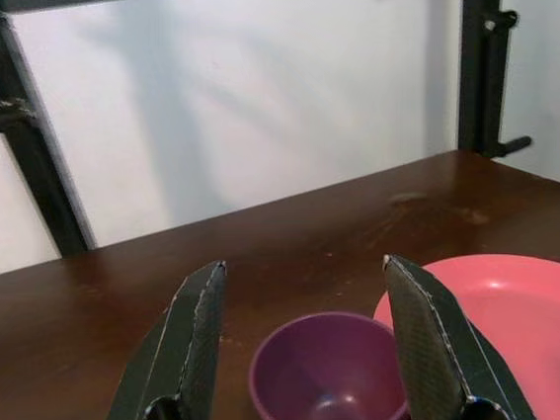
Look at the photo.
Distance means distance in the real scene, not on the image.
what is distance between the spot at pixel 40,374 and the spot at pixel 192,116
No need to be exact.
about 0.57 m

What is the depth value of the spot at pixel 265,276? No need to be exact.
about 0.43 m

Figure out the depth difference between the spot at pixel 263,313 and the closer spot at pixel 438,302
No need to be exact.
about 0.29 m

Now find how far the spot at pixel 265,276 is from the spot at pixel 373,76. No need to be exact.
about 0.65 m

